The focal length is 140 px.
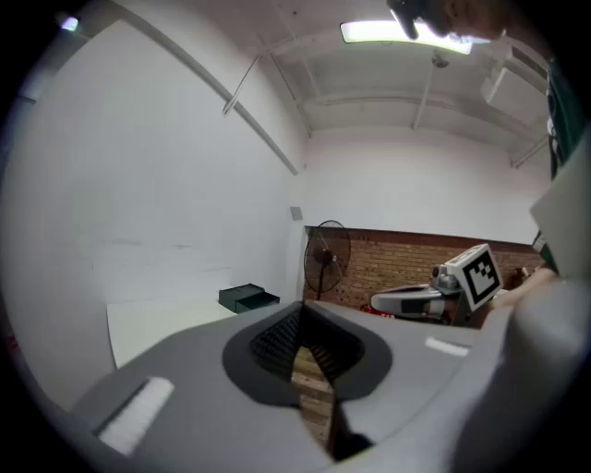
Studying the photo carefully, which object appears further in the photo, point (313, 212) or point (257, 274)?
point (313, 212)

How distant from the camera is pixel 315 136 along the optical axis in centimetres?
191.9

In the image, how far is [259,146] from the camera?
1056mm

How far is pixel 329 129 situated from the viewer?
73.43 inches

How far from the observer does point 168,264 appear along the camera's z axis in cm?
52.7

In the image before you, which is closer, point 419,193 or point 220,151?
point 220,151

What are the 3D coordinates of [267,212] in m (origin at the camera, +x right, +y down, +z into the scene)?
(-0.282, -0.226, 1.297)

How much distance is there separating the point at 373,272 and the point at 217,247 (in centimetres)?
176.1

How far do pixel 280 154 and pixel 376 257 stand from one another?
1.68 m

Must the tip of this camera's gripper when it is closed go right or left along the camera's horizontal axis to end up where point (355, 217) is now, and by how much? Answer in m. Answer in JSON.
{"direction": "right", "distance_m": 0.702}

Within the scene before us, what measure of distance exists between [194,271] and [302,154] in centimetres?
186.2

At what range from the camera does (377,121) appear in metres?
1.57

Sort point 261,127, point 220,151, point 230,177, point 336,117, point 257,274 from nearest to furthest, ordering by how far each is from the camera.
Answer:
point 220,151, point 230,177, point 261,127, point 257,274, point 336,117

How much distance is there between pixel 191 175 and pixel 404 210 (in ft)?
6.73

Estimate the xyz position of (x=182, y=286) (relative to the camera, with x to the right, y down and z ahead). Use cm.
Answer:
(-60.9, 26.7, 59.5)

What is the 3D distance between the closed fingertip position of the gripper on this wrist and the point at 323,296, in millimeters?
1899

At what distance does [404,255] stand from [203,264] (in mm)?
2124

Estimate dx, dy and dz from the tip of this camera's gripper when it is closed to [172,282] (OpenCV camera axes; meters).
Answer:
(-0.633, 0.175, 0.433)

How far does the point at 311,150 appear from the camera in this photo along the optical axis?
1.90m

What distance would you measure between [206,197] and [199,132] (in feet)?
1.20

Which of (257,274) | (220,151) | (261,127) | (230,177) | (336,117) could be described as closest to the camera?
(220,151)

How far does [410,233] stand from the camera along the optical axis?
1518 millimetres

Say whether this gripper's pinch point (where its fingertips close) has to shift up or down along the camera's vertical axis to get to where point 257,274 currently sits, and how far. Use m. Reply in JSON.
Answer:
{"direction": "down", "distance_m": 0.301}

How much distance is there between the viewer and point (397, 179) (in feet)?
4.90

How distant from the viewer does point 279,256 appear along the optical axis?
1.60 meters

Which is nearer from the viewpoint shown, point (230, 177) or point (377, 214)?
point (230, 177)

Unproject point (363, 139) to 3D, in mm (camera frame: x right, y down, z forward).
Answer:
(966, -1426, 1677)
